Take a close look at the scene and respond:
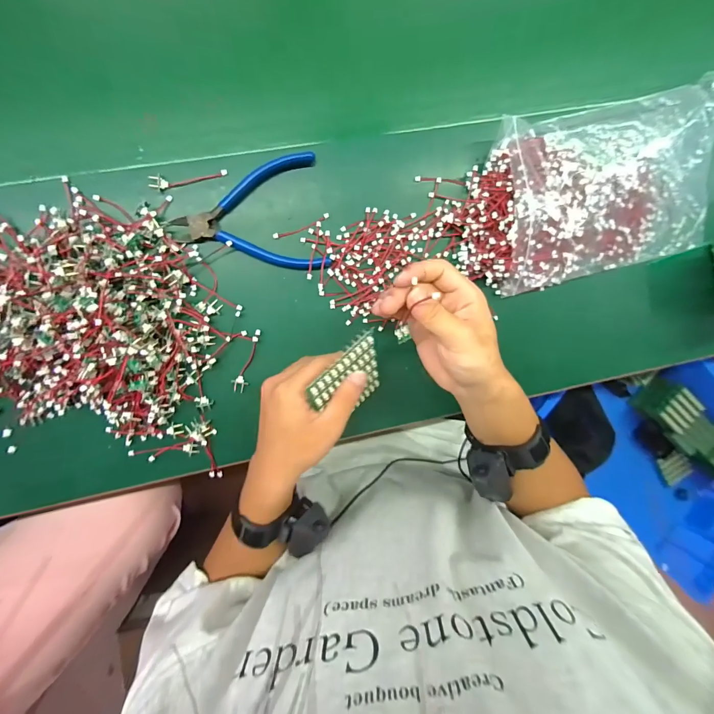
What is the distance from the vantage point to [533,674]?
204 mm

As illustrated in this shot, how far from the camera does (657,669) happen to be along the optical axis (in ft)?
0.69

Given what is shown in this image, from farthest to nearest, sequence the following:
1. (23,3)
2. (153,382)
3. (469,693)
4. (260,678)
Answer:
1. (23,3)
2. (153,382)
3. (260,678)
4. (469,693)

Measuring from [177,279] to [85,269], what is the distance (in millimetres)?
70

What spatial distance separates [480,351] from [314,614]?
0.23m

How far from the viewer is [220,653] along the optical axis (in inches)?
10.17

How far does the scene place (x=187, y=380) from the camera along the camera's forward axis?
342 mm

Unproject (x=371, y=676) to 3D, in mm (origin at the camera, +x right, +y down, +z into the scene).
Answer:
(9, 195, 212)

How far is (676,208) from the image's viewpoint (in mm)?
391

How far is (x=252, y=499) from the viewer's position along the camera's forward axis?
31.9 cm

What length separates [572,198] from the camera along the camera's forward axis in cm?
34.0

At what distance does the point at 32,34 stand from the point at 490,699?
1.58 metres

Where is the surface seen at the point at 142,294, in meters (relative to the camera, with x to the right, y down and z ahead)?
(-0.195, -0.056, 0.314)

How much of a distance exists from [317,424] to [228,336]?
0.429ft

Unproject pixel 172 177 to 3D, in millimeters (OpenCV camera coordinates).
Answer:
(-168, -163, 316)

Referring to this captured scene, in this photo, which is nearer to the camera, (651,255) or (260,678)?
(260,678)

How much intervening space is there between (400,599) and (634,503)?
1.00 metres

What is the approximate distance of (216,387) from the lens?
0.35 metres

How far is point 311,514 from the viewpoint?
0.33 metres

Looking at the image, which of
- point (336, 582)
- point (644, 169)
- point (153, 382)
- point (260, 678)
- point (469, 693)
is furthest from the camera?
point (644, 169)

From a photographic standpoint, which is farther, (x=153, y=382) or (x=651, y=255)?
(x=651, y=255)
